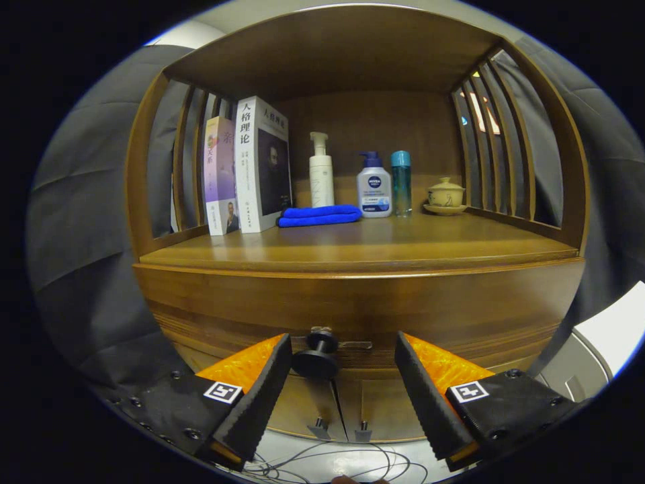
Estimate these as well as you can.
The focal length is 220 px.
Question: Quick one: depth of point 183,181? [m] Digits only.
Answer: 0.319

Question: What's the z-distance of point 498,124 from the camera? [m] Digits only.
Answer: 0.211

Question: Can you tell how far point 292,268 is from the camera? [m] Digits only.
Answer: 0.172

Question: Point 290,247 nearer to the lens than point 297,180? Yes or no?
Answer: yes

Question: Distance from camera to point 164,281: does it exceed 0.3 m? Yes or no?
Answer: no

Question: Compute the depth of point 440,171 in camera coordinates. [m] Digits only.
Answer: 0.427

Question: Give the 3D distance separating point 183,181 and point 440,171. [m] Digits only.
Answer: 0.526

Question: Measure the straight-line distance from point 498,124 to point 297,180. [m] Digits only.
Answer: 0.442

